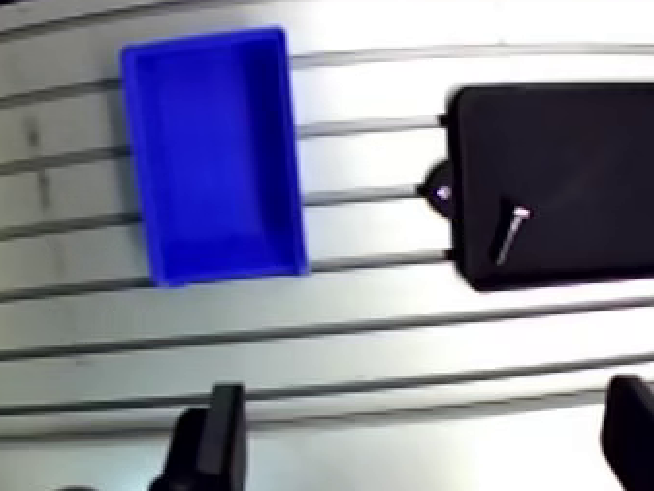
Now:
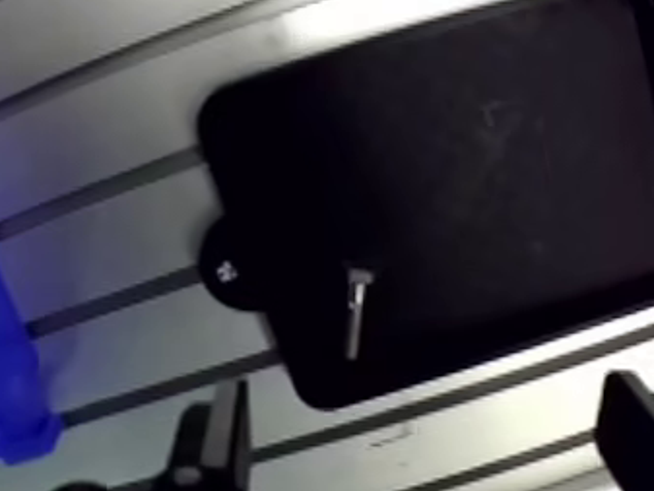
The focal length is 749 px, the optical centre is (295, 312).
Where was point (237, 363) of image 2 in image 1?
[427, 253]
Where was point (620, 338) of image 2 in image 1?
[640, 299]
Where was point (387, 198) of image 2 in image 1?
[539, 175]
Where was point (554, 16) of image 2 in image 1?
[649, 97]
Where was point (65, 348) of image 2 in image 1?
[322, 217]
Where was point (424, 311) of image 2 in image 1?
[543, 247]
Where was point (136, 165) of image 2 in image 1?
[406, 116]
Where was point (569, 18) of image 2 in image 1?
out of view
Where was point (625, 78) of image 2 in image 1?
out of view
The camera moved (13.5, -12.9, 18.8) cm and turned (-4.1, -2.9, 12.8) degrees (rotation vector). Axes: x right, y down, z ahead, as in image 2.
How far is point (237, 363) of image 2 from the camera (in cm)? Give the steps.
Same point in image 1: (427, 253)
Lens distortion: small
Without the rotation = (427, 253) rotated by (4.1, 2.9, -12.8) degrees = (445, 166)
Shift in x = 445 - 237 = 208 px
Pixels from centre = 445 - 295 = 150 px
Depth = (focal length * move right - pixels from centre * move ahead) / shift = (749 * 13.5 - 150 * 18.8) / 208 = (10111.5 - 2820) / 208 = 7291.5 / 208 = 35.1 cm
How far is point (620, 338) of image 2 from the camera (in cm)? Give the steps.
Same point in image 1: (640, 299)
Lens distortion: too large to triangulate
Depth by eye ~ 34.9 cm
